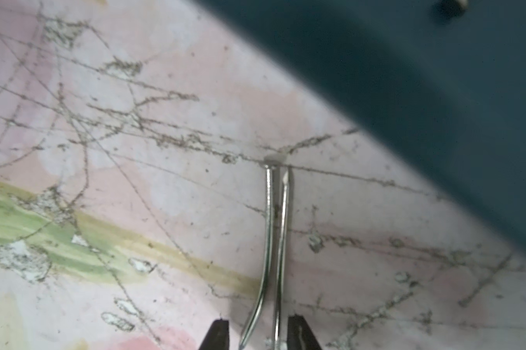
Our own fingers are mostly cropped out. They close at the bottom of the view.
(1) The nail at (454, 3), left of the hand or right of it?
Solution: Right
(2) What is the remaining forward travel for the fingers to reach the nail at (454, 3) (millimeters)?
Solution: 17 mm
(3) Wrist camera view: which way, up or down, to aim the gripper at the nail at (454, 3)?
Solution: Up
